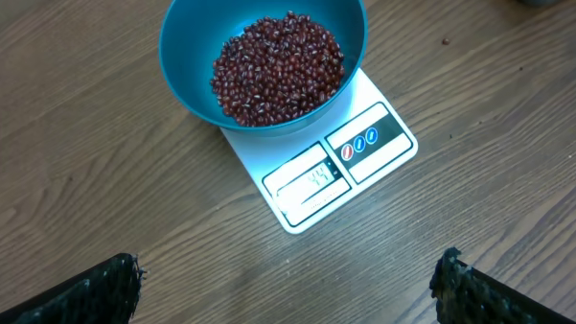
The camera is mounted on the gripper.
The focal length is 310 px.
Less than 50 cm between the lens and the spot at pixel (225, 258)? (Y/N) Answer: Y
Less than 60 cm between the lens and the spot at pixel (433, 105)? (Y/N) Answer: Y
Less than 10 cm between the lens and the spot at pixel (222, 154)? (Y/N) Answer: N
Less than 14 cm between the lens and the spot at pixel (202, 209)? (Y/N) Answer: N
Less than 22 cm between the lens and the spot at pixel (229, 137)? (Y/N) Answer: N
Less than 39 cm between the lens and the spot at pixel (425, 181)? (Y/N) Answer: Y
